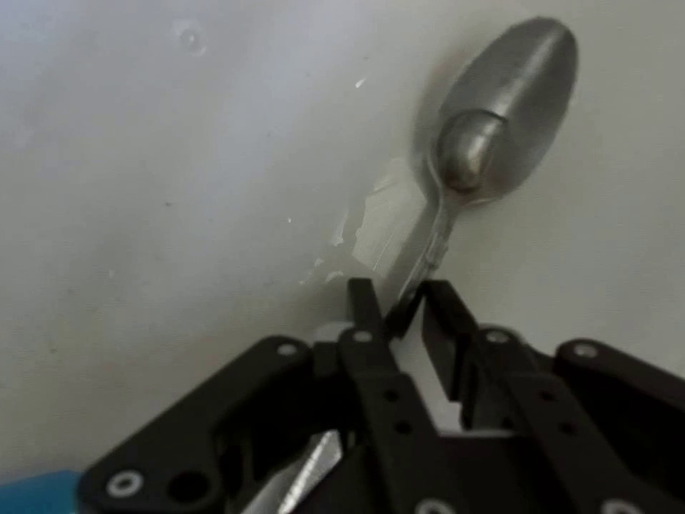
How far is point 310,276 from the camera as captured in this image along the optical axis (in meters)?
0.17

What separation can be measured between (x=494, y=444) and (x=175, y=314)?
0.328 ft

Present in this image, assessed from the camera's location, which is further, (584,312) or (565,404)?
(584,312)

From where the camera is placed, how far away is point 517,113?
17.1 centimetres

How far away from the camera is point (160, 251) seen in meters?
0.15

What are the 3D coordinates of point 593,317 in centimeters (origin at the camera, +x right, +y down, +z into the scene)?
(9.3, 2.2, 20.3)

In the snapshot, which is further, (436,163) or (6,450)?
(436,163)

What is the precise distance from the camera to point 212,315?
0.525ft

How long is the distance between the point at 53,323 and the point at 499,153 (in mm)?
146

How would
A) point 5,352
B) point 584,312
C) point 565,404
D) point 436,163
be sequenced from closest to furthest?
point 565,404
point 5,352
point 436,163
point 584,312

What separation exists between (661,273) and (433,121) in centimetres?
11.0

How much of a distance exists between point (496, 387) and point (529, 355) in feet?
0.07

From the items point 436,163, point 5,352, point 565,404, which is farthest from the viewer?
point 436,163

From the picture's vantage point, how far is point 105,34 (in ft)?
0.49

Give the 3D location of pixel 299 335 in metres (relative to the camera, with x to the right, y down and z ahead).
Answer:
(-0.014, 0.026, 0.169)

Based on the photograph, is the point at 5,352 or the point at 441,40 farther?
the point at 441,40

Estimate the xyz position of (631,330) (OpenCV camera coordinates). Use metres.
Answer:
(0.109, 0.028, 0.208)

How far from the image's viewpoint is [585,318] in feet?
0.66

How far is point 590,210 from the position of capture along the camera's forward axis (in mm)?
203

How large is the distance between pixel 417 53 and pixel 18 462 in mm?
178

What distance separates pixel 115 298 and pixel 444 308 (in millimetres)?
96

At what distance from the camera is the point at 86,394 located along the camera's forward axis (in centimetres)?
14.8

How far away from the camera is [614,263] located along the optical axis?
206 millimetres
